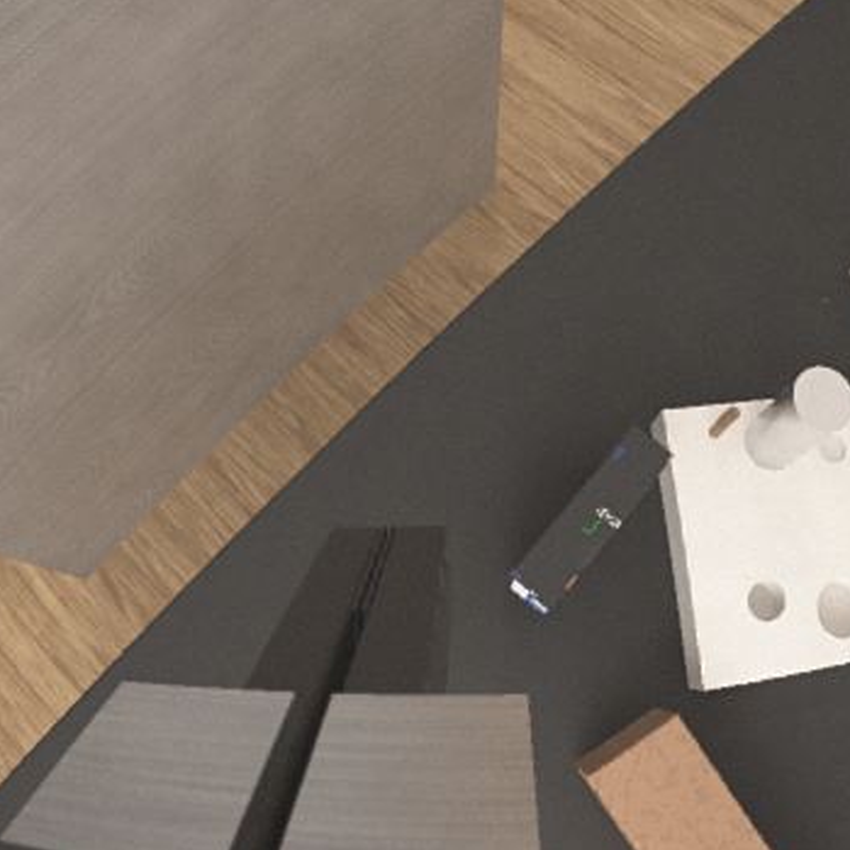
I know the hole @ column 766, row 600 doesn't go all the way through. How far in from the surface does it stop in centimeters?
1.4
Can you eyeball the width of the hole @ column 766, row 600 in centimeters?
1.8
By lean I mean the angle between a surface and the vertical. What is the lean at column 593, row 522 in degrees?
90
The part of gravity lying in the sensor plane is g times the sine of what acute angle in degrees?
17
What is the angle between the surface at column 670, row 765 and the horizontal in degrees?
0
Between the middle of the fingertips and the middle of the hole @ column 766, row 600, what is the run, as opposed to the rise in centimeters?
13.6
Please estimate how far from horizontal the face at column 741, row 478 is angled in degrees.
0
